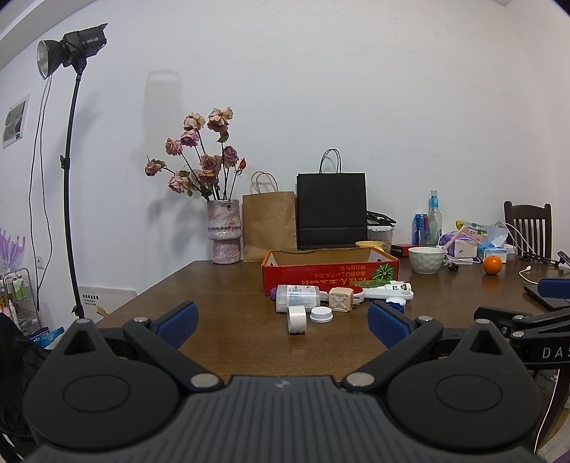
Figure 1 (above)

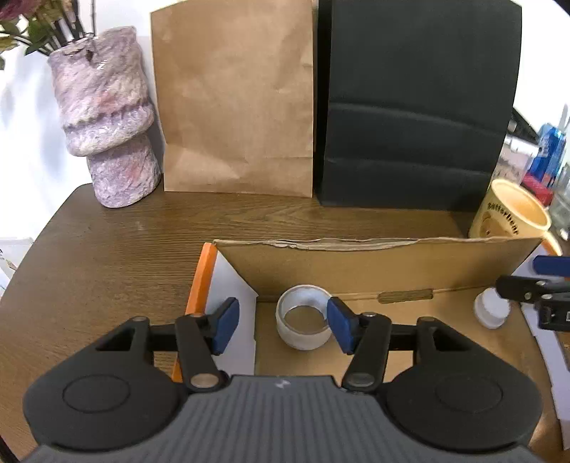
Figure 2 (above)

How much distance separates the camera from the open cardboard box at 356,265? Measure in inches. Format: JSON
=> {"estimate_in": 7.6}
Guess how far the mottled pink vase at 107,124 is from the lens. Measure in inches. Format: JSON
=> {"estimate_in": 9.5}
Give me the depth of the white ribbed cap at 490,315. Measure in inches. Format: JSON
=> {"estimate_in": 7.3}
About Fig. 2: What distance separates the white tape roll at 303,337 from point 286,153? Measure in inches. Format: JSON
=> {"estimate_in": 8.6}
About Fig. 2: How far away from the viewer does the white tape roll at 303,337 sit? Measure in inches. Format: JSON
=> {"estimate_in": 6.9}
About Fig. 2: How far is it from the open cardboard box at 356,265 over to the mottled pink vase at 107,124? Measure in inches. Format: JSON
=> {"estimate_in": 12.1}
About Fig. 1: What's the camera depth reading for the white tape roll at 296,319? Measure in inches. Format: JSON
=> {"estimate_in": 15.8}
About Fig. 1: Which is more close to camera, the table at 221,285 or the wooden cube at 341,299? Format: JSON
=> {"estimate": "wooden cube"}
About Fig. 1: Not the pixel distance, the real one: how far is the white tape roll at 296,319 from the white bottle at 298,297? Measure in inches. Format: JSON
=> {"estimate_in": 3.5}
